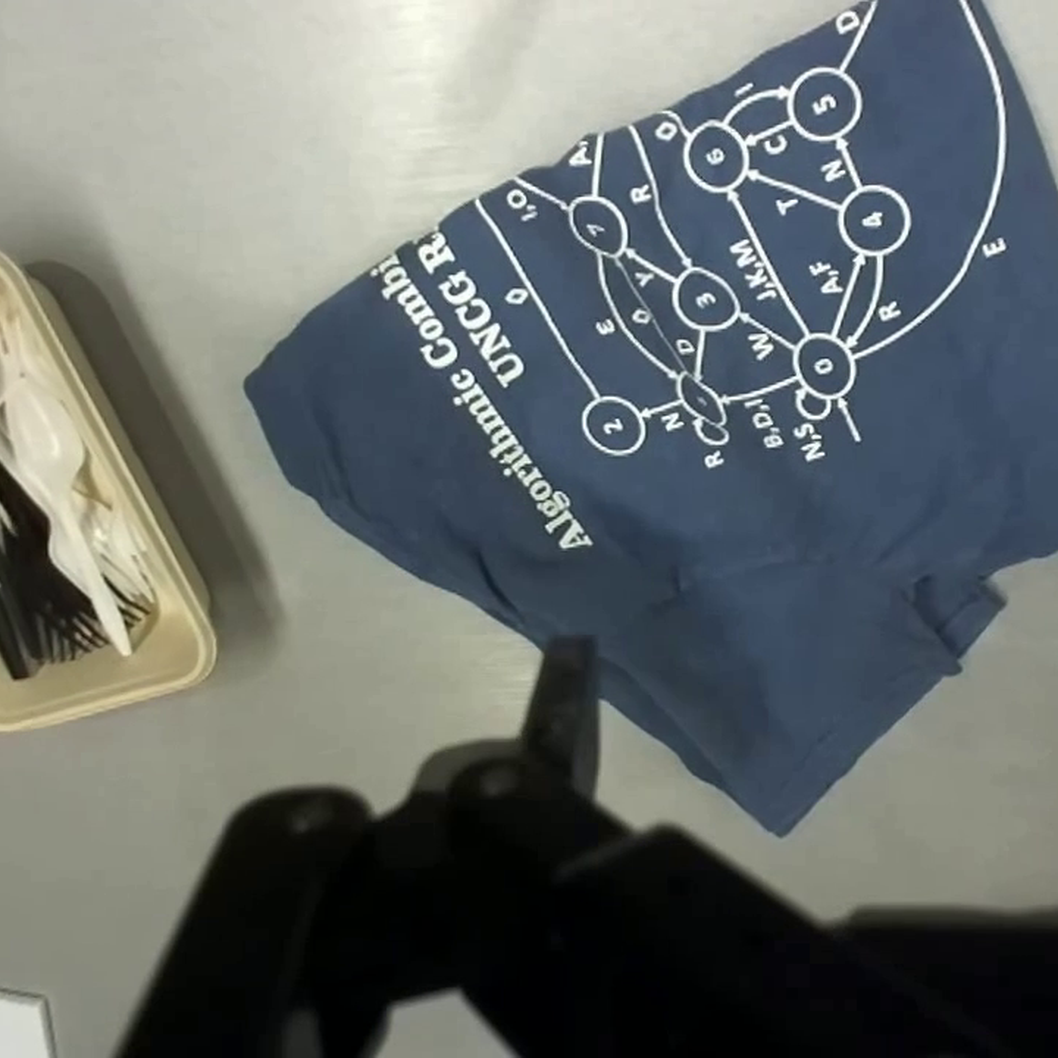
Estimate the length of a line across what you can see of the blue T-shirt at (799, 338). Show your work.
True size ≈ 31.2 cm
Edges: (500, 617), (1032, 123)
Apparent size = sqrt((1032 - 500)^2 + (617 - 123)^2) = 726 px
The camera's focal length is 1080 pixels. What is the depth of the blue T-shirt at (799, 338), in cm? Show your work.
Depth = focal length * true size / apparent size = 1080 * 31.2 / 726 = 46.4 cm
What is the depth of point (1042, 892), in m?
0.566
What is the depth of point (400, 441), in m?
0.491
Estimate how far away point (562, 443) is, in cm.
49.0
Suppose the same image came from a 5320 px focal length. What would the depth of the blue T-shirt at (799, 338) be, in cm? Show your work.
Depth = focal length * true size / apparent size = 5320 * 31.2 / 726 = 228.6 cm
